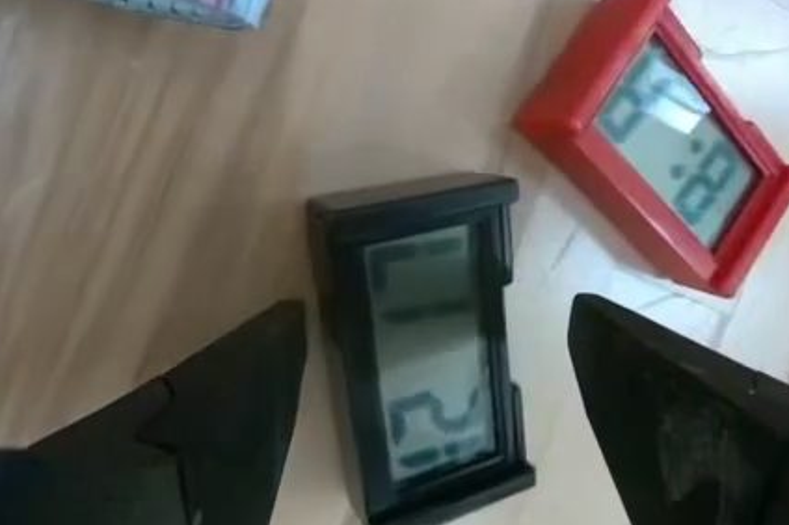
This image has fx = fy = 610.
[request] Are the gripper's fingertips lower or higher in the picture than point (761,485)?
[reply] higher
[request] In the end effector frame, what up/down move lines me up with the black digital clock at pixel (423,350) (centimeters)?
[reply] 0.3 down
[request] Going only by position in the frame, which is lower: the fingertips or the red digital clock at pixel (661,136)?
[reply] the fingertips
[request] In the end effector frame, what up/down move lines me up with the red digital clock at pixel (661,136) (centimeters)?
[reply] 2.8 up
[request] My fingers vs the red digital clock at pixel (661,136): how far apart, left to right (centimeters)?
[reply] 4.6 right
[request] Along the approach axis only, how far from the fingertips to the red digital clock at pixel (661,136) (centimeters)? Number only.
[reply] 2.6
